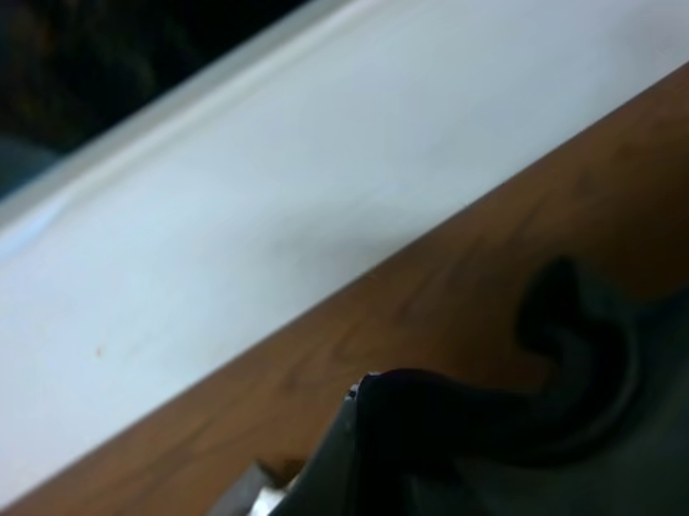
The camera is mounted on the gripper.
point (379, 125) z-depth = 0.585 m
point (613, 20) depth from viewpoint = 0.615 m
straight-line distance point (138, 151) to point (99, 164) = 0.043 m
sensor-to-point (99, 164) distance = 0.507 m
point (648, 123) distance to camera = 0.698 m
point (141, 274) camera range = 0.597 m
point (659, 134) depth estimate = 0.681 m
camera depth of point (138, 151) = 0.504 m
